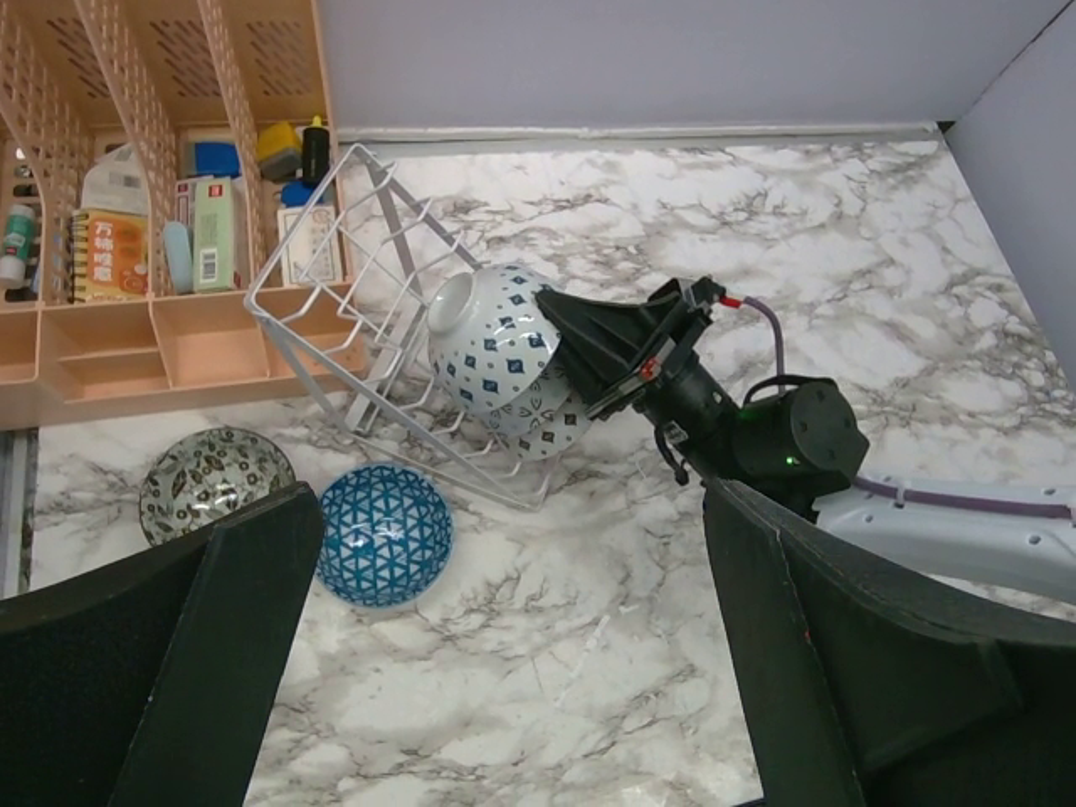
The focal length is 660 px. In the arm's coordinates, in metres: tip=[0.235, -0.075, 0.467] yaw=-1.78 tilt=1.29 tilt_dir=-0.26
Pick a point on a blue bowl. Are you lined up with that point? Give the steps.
Blue bowl: pixel (387, 547)
Going straight down, the gripper lands at: (442, 645)
Gap right in the picture ≈ -0.050 m
Gap up in the picture ≈ 0.070 m
Picture right, in the arm's axes = (cos(yaw), sin(yaw)) = (cos(-1.78), sin(-1.78)) = (-0.208, -0.978)
Picture up, in the arm's axes = (-sin(yaw), cos(yaw)) = (0.978, -0.208)
Move = gap right * picture right + gap up * picture up = -0.050 * (-0.208, -0.978) + 0.070 * (0.978, -0.208) = (0.079, 0.034) m
Goal = tip + move = (0.235, -0.075) + (0.079, 0.034) = (0.314, -0.041) m
Length of the move = sqrt(0.079^2 + 0.034^2) = 0.086 m
Lined up (within 0.02 m)? 0.086 >= 0.02, so no
